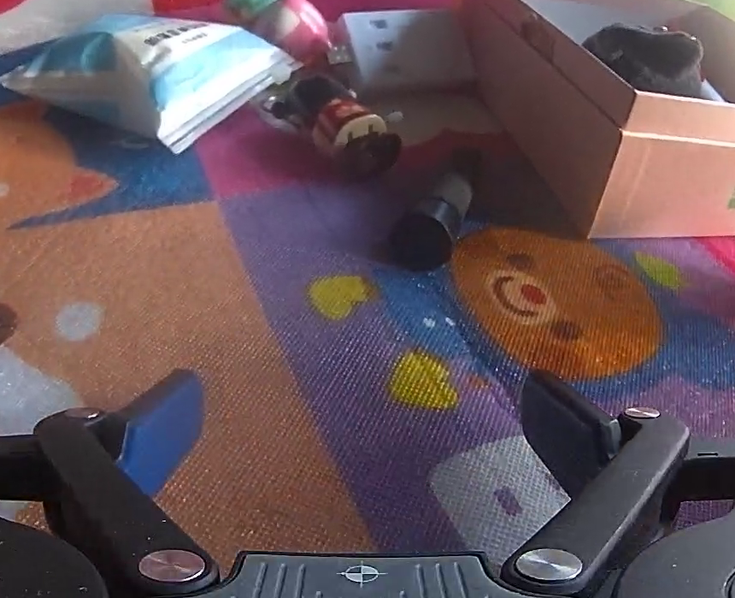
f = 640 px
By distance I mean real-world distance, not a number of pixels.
Going straight from point column 602, row 498 to point column 326, row 49 covers 293 millimeters.
Point column 423, row 23 sits 347 millimeters from the camera.
Along the camera's viewing axis, point column 232, row 351 is 191 millimeters out.
Of point column 656, row 275 and point column 602, row 498, the camera is closer to point column 602, row 498.
From the viewpoint of this photo, point column 326, row 49 is 318 millimeters away.
Point column 446, row 4 lies at roughly 399 millimeters from the camera.
Measured from the camera, point column 558, row 336 is 213 millimeters away.
